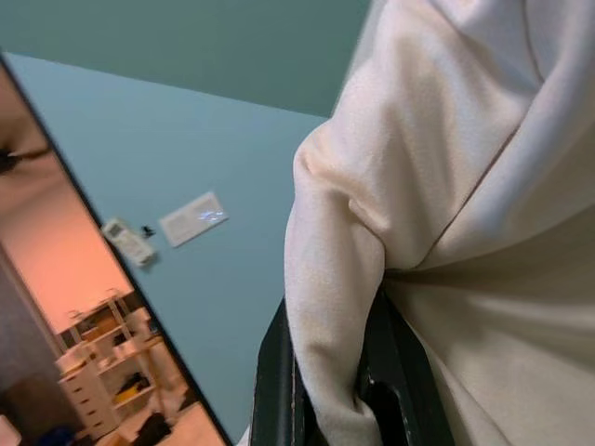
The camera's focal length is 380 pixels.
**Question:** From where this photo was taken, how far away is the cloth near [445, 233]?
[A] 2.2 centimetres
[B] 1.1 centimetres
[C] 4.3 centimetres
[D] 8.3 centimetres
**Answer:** D

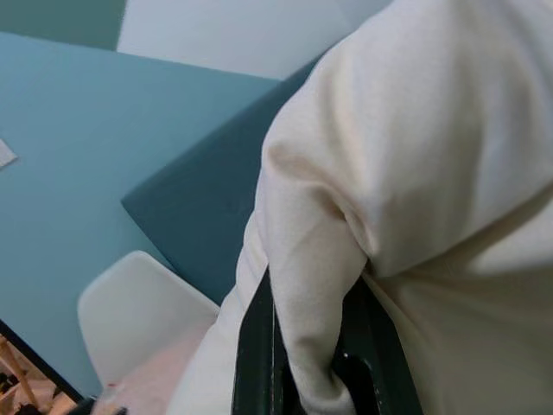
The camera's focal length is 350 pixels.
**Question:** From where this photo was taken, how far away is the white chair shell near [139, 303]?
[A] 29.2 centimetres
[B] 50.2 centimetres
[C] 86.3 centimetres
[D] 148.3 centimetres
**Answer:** C

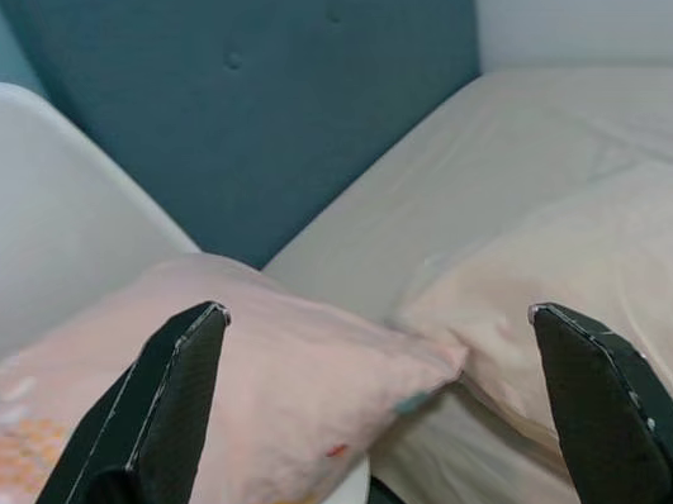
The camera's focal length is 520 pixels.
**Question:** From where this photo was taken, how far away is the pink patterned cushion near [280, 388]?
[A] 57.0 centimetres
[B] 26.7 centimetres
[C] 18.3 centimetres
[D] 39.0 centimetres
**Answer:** D

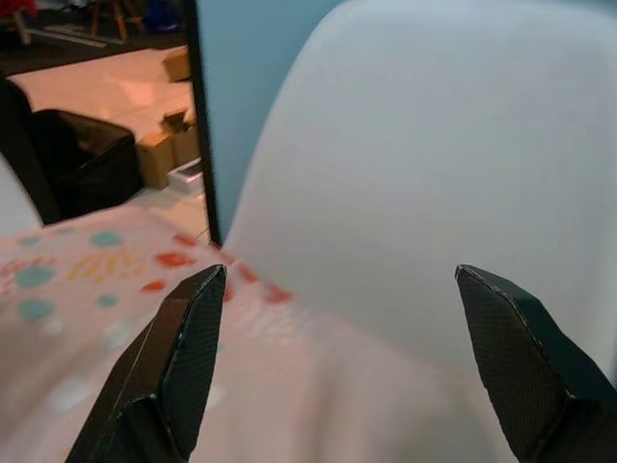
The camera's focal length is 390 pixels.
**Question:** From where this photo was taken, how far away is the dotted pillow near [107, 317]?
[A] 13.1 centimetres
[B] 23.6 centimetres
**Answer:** B

